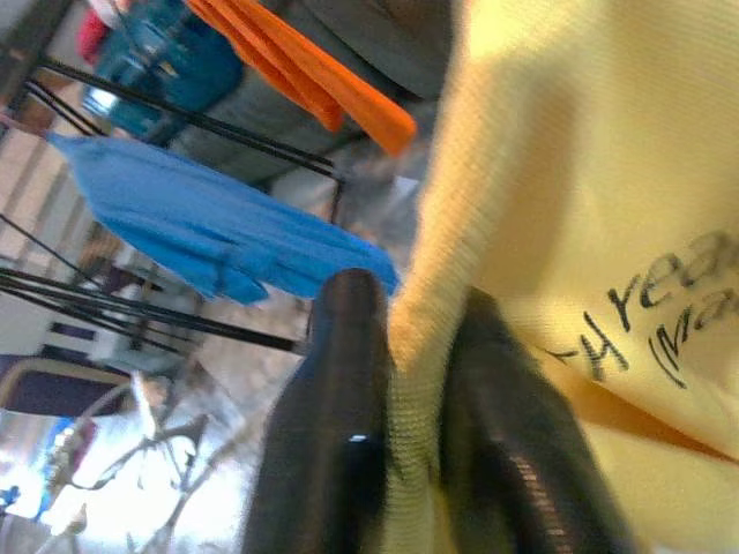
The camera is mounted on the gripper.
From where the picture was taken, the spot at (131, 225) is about 0.557m away.
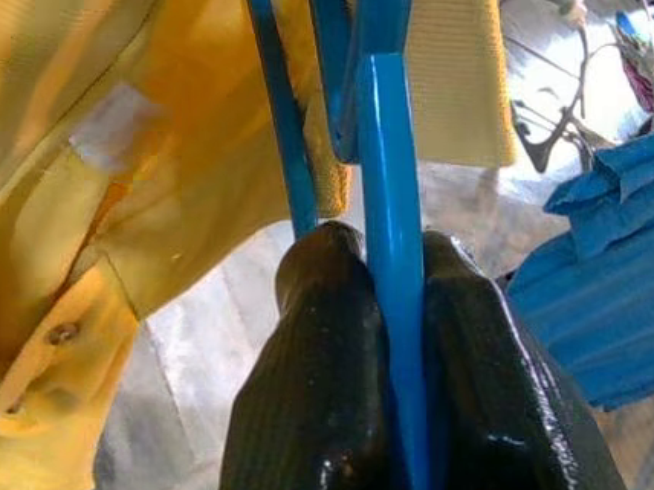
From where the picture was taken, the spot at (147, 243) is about 0.212m away.
